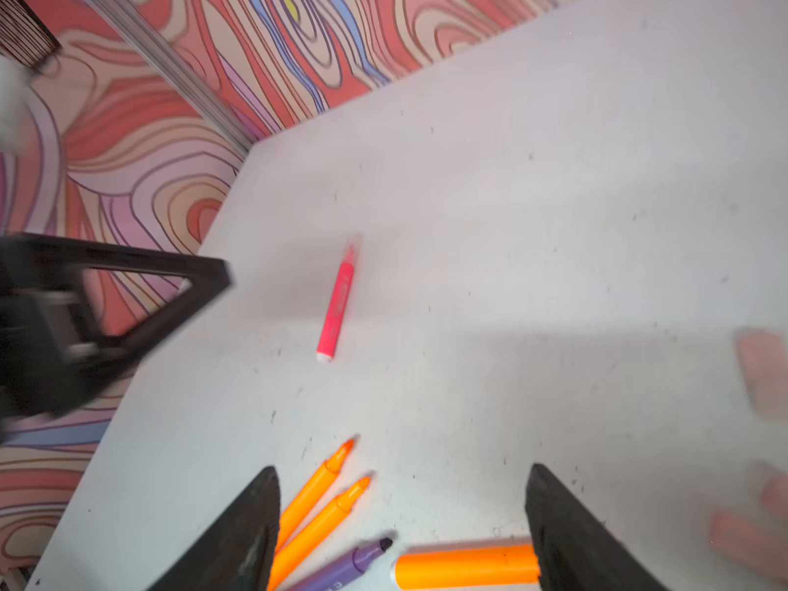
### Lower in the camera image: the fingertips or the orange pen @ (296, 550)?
The orange pen @ (296, 550).

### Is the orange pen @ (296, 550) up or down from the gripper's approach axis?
Down.

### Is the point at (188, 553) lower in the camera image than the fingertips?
Yes.

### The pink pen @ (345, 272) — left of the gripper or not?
Yes.

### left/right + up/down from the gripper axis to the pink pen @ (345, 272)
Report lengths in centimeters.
6.2 centimeters left and 5.1 centimeters down.

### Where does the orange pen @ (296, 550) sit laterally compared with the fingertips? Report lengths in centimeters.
7.6 centimeters left.

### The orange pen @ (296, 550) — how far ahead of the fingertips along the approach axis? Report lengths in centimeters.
~7.3 centimeters.

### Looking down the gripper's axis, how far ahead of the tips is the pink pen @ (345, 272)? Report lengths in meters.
~0.268 meters.

